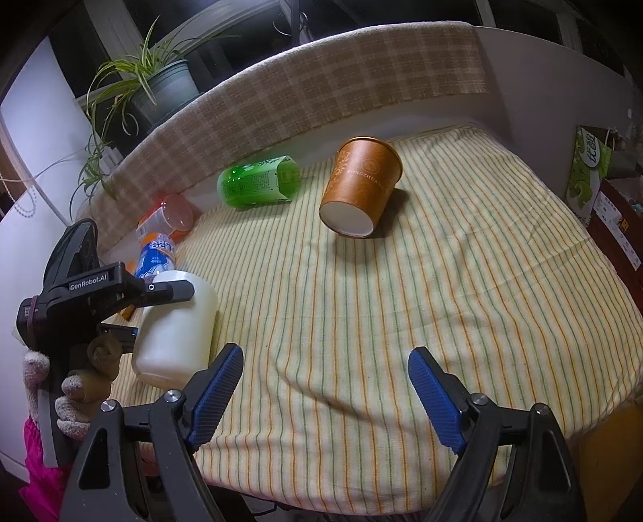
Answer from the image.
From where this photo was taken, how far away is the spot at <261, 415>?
0.162m
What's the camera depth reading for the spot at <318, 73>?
0.254m
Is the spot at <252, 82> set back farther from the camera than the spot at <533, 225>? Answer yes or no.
yes
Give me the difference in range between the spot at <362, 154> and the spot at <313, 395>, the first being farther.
0.053m
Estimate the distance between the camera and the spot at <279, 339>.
0.200m
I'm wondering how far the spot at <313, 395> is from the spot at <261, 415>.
0.046m
